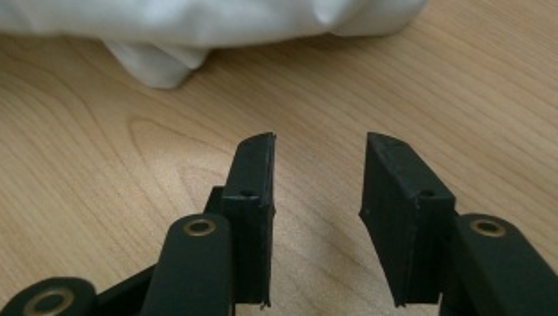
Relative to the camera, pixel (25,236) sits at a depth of 12.1 cm.
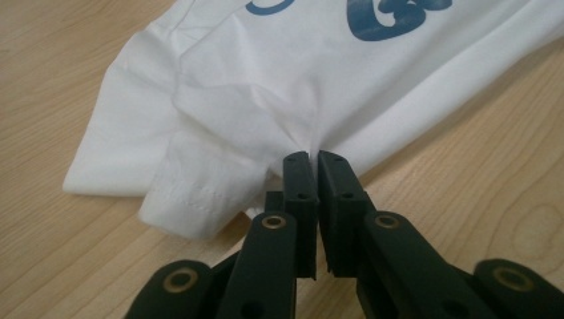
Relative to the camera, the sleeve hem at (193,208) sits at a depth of 9.8 cm.
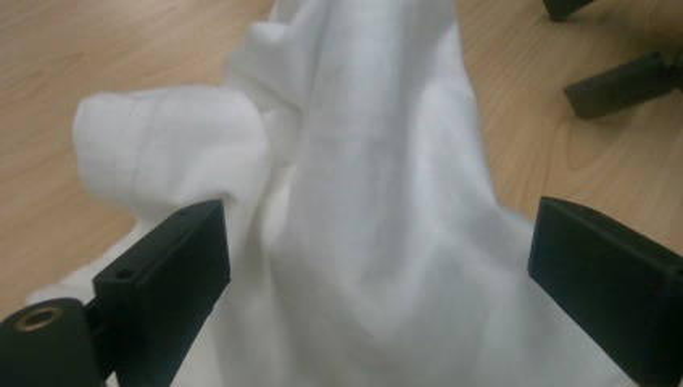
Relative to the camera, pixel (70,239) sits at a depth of 15.6 cm.
